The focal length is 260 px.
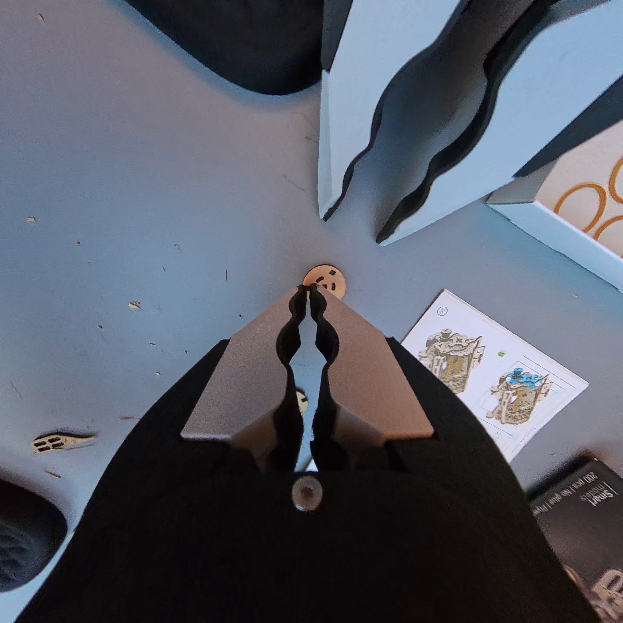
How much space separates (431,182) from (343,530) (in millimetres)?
113

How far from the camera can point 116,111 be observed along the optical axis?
12.5 centimetres

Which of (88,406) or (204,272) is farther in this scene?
(88,406)

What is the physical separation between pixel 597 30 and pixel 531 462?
27.5 centimetres

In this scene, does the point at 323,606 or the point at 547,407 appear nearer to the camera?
the point at 323,606

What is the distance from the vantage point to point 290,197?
14.2 cm

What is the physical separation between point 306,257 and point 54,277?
0.147 meters

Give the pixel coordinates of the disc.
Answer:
[328, 279]

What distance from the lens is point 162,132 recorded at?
0.129 meters

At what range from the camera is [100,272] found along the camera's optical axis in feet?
0.501

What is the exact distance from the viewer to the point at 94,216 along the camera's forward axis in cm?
14.2

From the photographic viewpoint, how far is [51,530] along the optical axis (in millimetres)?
216

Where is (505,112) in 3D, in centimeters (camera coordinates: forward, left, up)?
(7.9, -5.9, 6.0)

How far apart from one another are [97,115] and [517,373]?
11.55 inches

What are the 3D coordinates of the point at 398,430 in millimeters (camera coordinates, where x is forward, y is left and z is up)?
(65, -22, -30)

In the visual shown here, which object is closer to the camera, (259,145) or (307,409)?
(259,145)

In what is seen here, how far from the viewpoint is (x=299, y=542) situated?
4.4 centimetres

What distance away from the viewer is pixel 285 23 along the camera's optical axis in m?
0.103
